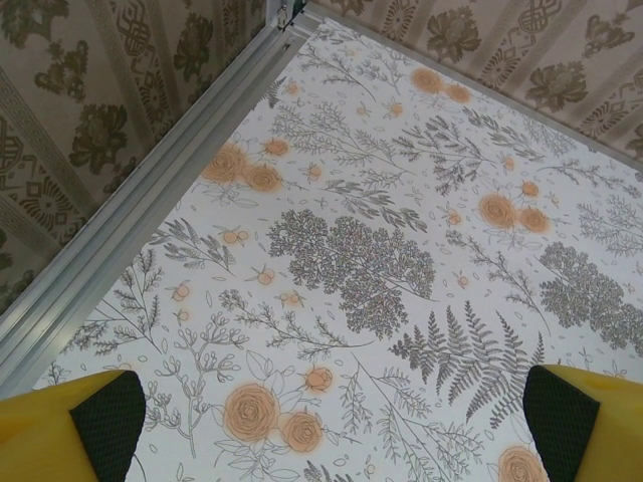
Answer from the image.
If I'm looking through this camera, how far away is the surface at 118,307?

approx. 30.2 centimetres

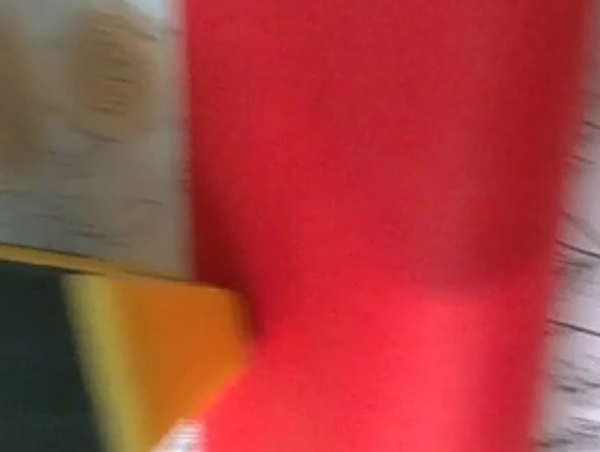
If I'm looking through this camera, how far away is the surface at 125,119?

approx. 18.0 centimetres

